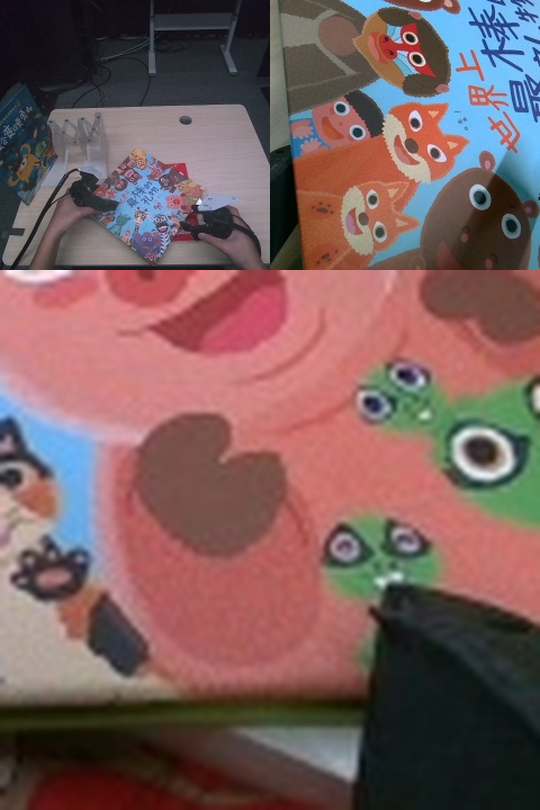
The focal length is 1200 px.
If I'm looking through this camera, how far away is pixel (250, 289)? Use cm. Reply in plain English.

Pixel (250, 289) lies at roughly 11.1 centimeters from the camera.

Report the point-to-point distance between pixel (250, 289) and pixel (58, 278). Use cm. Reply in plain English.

The distance of pixel (250, 289) from pixel (58, 278) is about 1.7 centimeters.

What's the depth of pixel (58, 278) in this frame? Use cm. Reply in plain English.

Pixel (58, 278) sits 10.8 centimeters from the camera.

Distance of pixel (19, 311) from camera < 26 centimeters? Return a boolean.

true

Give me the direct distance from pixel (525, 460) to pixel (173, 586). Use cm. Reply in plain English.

The distance from pixel (525, 460) to pixel (173, 586) is 3.2 centimeters.

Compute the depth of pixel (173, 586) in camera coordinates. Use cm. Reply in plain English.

From the viewpoint of this photo, pixel (173, 586) is 9.4 centimeters away.

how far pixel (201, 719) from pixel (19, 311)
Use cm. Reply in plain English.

Between pixel (201, 719) and pixel (19, 311), the distance is 3.9 centimeters.

